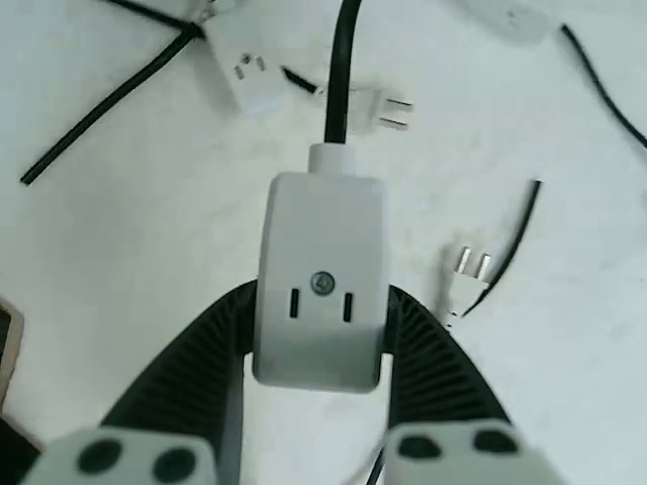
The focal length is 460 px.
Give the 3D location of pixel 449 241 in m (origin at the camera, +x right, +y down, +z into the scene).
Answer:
(0.078, 0.004, 0.272)

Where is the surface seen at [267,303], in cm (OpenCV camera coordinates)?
(-1.3, 1.7, 11.6)

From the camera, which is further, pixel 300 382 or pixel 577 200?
pixel 577 200

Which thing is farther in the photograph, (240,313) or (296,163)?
(296,163)

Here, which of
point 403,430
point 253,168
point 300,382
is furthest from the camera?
point 253,168

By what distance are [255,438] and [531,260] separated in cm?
19.7

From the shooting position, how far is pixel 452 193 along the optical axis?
0.269 meters

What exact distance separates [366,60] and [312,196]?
6.46 inches

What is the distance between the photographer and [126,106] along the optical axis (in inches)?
9.85

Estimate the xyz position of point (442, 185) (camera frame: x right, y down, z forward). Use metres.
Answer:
(0.072, -0.029, 0.268)

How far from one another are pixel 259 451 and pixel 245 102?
0.203 meters

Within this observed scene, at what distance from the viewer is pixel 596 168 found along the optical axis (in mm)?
274

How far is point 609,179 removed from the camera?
275 millimetres

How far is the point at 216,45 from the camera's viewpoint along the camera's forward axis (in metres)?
0.241

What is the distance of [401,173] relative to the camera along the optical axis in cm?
26.6

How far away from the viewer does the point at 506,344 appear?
28.1 cm

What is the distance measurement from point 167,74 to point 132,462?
0.736 ft

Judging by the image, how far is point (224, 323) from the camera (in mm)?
111

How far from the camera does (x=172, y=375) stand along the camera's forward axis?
9.3 centimetres

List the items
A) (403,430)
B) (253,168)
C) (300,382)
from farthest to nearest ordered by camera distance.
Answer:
1. (253,168)
2. (300,382)
3. (403,430)

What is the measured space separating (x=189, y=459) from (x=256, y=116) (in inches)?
8.30

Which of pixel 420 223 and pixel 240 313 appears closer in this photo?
pixel 240 313

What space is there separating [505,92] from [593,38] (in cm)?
6.1
